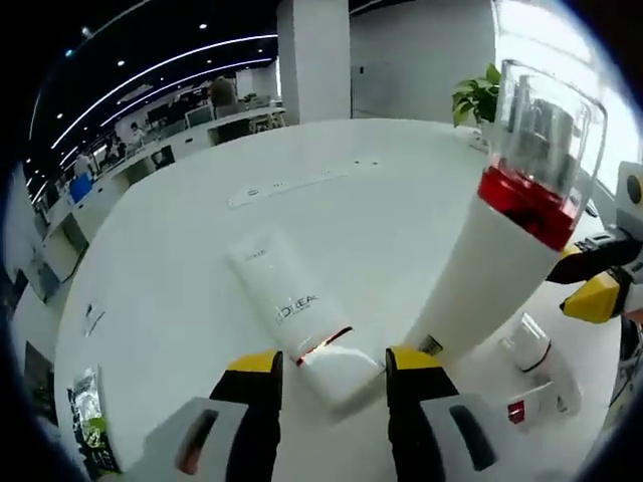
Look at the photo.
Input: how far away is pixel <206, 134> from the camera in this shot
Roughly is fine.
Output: roughly 151 centimeters
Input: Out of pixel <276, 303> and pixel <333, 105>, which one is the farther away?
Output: pixel <333, 105>
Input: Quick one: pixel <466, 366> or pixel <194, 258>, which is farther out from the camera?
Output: pixel <194, 258>
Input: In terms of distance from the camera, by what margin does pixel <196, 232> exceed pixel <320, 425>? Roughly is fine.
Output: roughly 15 centimeters
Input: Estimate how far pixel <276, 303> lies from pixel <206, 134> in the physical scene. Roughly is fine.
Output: roughly 211 centimeters
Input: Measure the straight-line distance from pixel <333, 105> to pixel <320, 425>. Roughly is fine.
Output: roughly 272 centimeters
